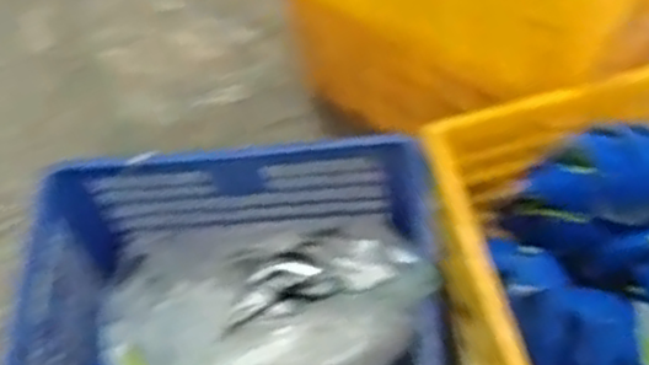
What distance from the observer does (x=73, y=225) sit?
1.489m

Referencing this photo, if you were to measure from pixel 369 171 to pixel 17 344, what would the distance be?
591 mm

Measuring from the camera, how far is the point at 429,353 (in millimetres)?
1255

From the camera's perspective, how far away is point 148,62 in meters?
2.049

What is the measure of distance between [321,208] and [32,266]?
473 millimetres

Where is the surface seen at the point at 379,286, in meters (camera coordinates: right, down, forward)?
(0.088, 0.164, 1.408)

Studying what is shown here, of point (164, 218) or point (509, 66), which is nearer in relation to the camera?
point (509, 66)

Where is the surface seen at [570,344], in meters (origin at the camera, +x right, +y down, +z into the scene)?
(0.339, 0.222, 1.210)

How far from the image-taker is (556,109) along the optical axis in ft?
4.377

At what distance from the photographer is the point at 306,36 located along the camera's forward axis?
1692 millimetres

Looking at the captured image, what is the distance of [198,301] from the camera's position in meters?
1.622

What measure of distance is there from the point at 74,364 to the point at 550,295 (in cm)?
71.7

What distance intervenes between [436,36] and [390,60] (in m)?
0.140

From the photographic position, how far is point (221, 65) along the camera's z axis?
2134 millimetres

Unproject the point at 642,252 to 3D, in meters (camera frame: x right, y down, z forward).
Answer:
(0.478, 0.105, 1.315)

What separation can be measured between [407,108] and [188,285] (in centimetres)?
51.4

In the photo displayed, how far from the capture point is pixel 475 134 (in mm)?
1369

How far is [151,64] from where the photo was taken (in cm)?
205.5

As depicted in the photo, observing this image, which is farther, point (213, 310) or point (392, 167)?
point (213, 310)

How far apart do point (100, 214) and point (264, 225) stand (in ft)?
0.920
